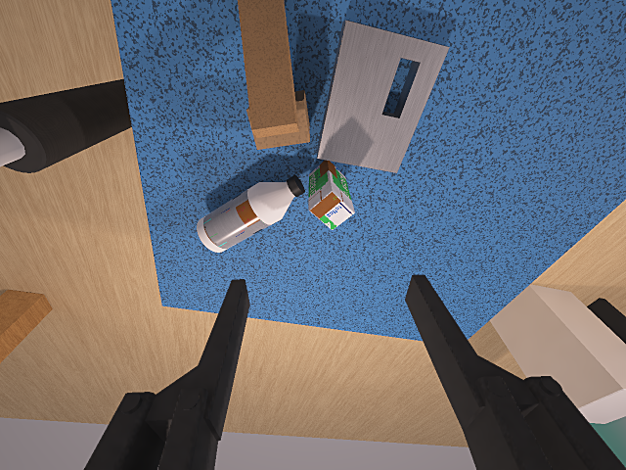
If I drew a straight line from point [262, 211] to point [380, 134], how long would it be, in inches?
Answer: 7.6 inches.
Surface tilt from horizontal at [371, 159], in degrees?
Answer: 0 deg.
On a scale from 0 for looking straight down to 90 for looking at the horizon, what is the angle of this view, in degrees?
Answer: 37 deg.
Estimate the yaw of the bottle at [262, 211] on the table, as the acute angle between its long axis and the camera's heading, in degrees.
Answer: 59 deg.
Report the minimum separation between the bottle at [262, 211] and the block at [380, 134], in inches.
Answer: 1.6 inches.
